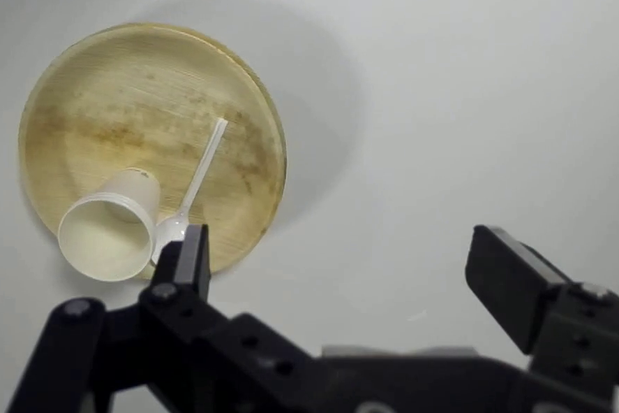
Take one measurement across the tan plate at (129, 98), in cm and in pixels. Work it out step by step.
Physical size ≈ 24.1 cm
Opposite edges: (25, 108), (285, 170)
Size in the image = √((285 − 25)² + (170 − 108)²) = 267 px
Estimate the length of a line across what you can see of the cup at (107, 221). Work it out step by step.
Physical size ≈ 9.2 cm
Opposite edges: (102, 280), (112, 176)
Size in the image = √((112 − 102)² + (280 − 176)²) = 104 px
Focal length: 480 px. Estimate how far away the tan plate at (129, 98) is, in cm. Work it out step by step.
Depth = focal length × physical size / size in the image = 480 × 24.1 / 267 = 43.3 cm
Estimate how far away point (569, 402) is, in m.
0.07
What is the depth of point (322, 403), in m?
0.07
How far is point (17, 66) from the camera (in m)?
0.47
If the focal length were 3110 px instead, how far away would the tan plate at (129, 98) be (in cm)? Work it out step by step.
Depth = focal length × physical size / size in the image = 3110 × 24.1 / 267 = 280.7 cm
